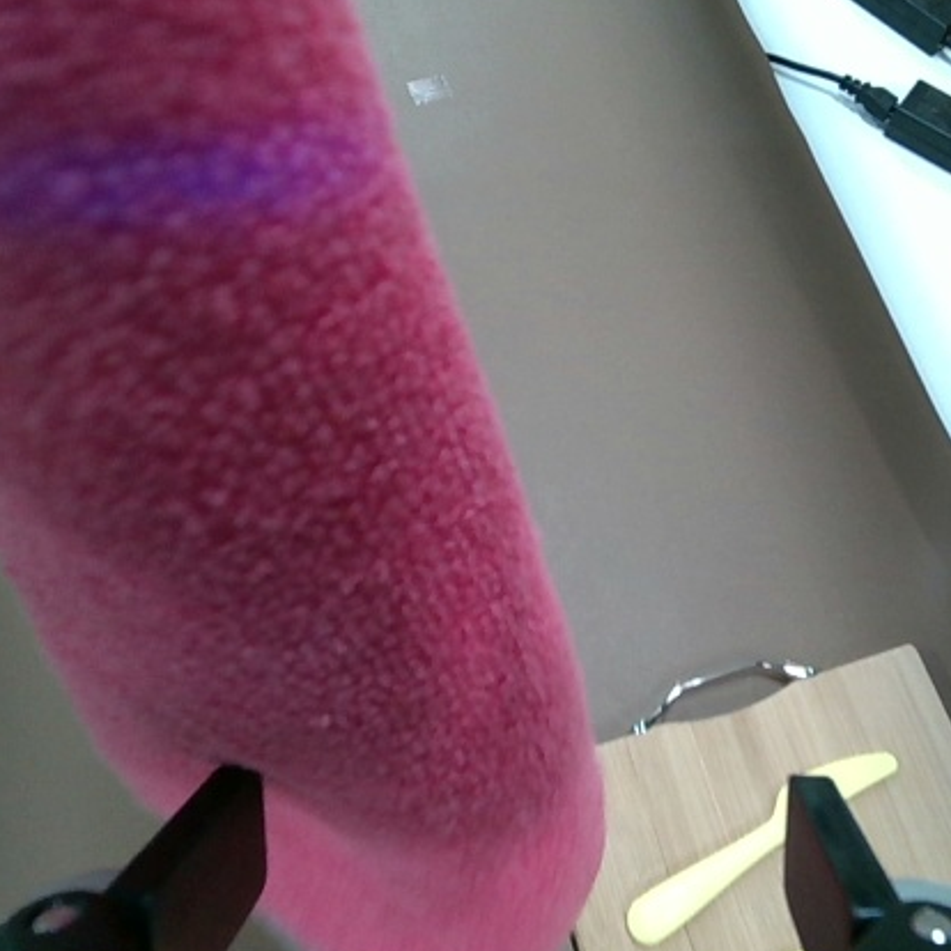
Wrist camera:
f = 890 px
[request] how far to strafe and how far to raise or lower to aim at the magenta terry cloth at pixel (143, 260)
[reply] Correction is 0.035 metres left and 0.089 metres up.
[request] What is the distance between the camera and the magenta terry cloth at pixel (143, 260)?
[reply] The camera is 0.089 metres from the magenta terry cloth at pixel (143, 260).
